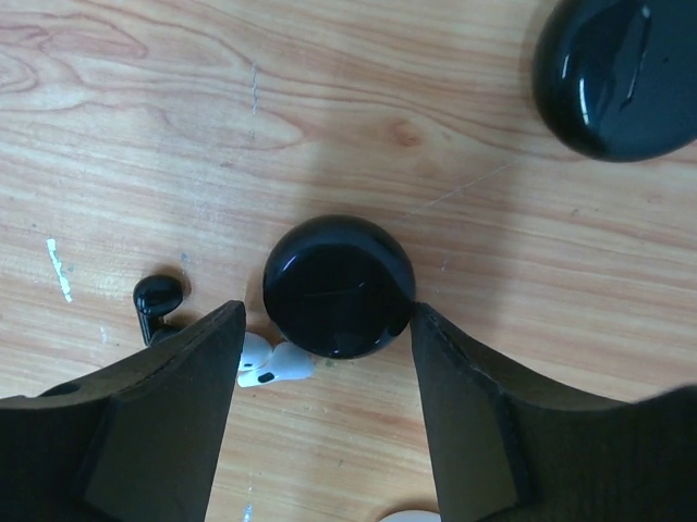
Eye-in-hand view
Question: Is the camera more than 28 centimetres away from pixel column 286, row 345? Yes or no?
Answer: No.

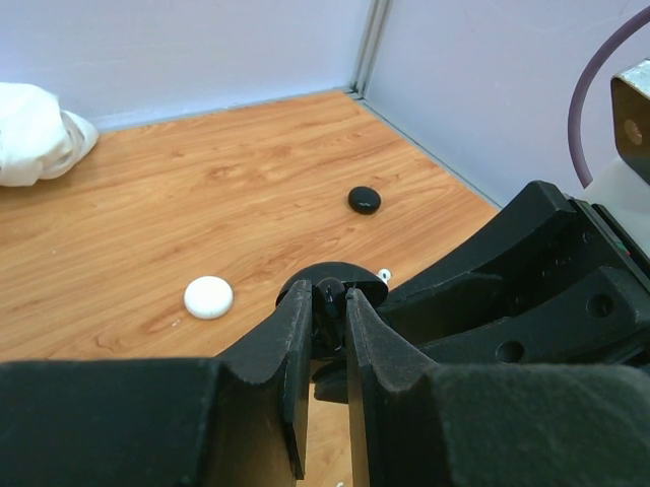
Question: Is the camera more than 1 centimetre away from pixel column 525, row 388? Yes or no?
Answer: Yes.

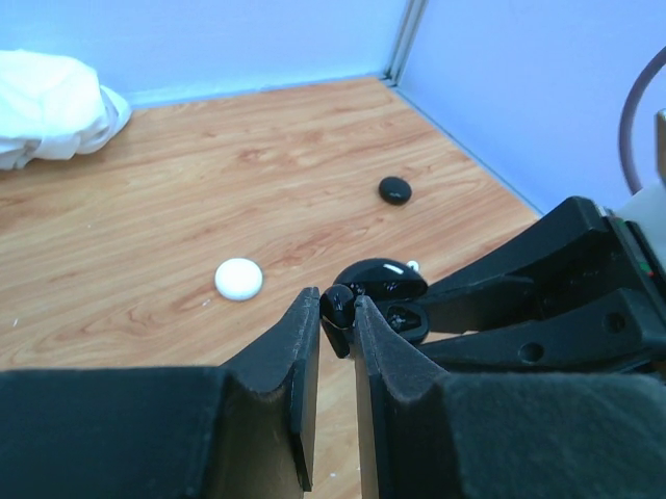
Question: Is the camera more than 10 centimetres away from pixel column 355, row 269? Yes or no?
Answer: Yes.

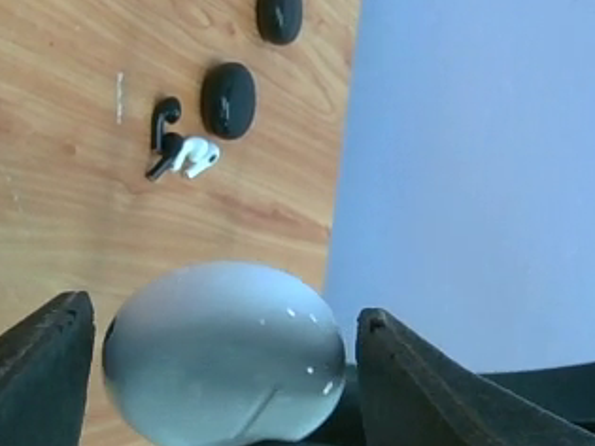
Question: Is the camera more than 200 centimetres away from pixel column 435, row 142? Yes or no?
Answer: No.

